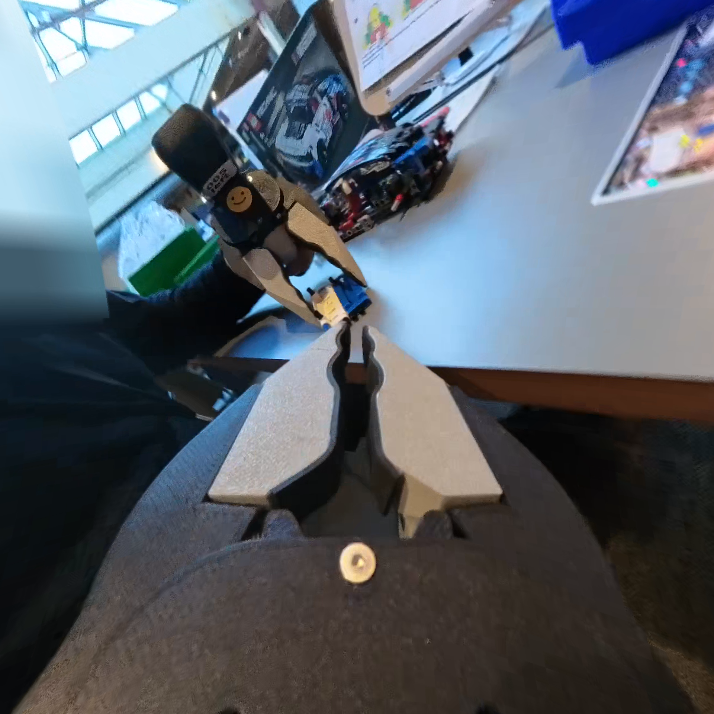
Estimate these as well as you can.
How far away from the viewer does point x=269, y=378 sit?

Approximately 98 mm.

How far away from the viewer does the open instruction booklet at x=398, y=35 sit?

Approximately 516 mm.

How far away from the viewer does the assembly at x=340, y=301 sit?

Approximately 282 mm.

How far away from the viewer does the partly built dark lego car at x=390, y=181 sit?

Approximately 349 mm.

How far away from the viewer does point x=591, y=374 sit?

Approximately 115 mm.

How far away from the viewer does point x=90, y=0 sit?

Approximately 4254 mm.

